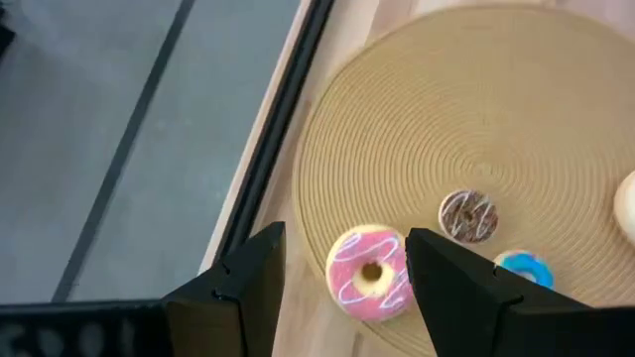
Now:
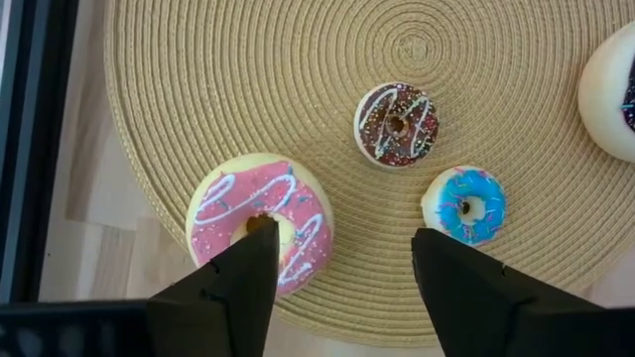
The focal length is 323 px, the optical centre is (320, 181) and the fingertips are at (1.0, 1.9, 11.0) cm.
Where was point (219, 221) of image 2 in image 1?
[348, 261]
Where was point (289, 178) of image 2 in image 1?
[394, 240]
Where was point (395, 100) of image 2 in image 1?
[466, 200]
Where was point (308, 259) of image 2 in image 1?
[401, 294]
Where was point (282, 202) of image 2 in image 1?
[388, 255]
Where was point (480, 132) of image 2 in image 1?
[533, 227]
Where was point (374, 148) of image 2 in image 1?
[451, 229]
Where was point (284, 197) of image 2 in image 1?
[390, 252]
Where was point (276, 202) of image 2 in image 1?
[385, 254]
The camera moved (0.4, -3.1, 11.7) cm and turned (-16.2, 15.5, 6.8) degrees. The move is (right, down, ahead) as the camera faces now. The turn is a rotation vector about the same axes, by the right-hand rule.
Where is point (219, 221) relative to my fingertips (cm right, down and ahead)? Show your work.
Match in image 1: (348, 261)
Lens distortion: small
Corrected for the turn = (348, 261) rotated by (16.2, -15.5, -6.8) degrees = (264, 170)
Disparity in y = 170 - 221 = -51 px
Pixels from centre = 170 - 181 = -11 px
Depth = (focal length * move down - pixels from centre * move ahead) / disparity = (323 * (-3.1) - (-11) * 11.7) / (-51) = (-1001.3 - (-128.7)) / (-51) = -872.6 / (-51) = 17.1 cm
Right of the camera = (x - centre x) * depth / focal length = (219 - 320) * 17.1 / 323 = -5.3 cm
Down from the camera = (y - centre y) * depth / focal length = (221 - 181) * 17.1 / 323 = 2.1 cm
From the fingertips = (right, down, depth) - fingertips = (-5.3, 2.1, 17.1) - (1.0, 1.9, 11.0) = (-6.3, 0.2, 6.1) cm
Between the fingers? no
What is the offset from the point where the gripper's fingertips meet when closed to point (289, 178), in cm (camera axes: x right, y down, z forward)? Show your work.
Match in image 1: (394, 240)
Lens distortion: small
Corrected for the turn = (394, 240) rotated by (16.2, -15.5, -6.8) degrees = (306, 144)
Disparity in y = 144 - 178 = -34 px
Pixels from centre = 144 - 181 = -37 px
Depth = (focal length * move down - pixels from centre * move ahead) / disparity = (323 * (-3.1) - (-37) * 11.7) / (-34) = (-1001.3 - (-432.9)) / (-34) = -568.4 / (-34) = 16.7 cm
Right of the camera = (x - centre x) * depth / focal length = (289 - 320) * 16.7 / 323 = -1.6 cm
Down from the camera = (y - centre y) * depth / focal length = (178 - 181) * 16.7 / 323 = -0.2 cm
From the fingertips = (right, down, depth) - fingertips = (-1.6, -0.2, 16.7) - (1.0, 1.9, 11.0) = (-2.6, -2.1, 5.7) cm
Between the fingers? no
